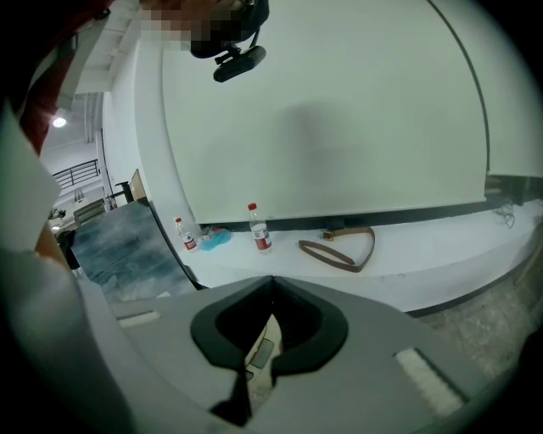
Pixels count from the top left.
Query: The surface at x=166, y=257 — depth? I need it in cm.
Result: ~64 centimeters
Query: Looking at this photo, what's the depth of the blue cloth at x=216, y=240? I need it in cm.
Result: ~74 centimeters
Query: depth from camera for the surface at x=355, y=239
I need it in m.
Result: ~0.47 meters
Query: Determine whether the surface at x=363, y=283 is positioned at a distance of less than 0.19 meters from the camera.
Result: nope
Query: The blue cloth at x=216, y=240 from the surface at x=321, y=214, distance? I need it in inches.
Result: ~24 inches
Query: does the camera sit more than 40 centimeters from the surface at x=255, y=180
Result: yep
